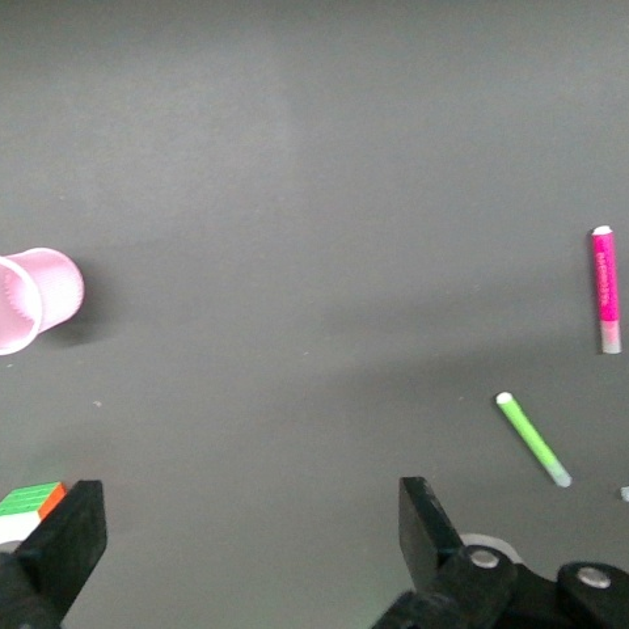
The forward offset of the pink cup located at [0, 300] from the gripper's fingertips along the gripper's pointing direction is 13.2 inches.
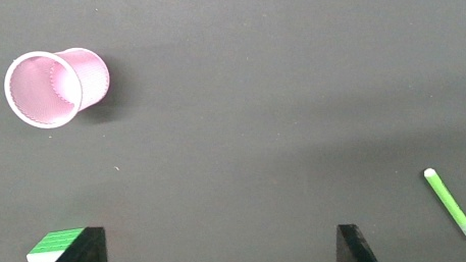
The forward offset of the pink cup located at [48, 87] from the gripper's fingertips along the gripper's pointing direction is 13.4 inches.
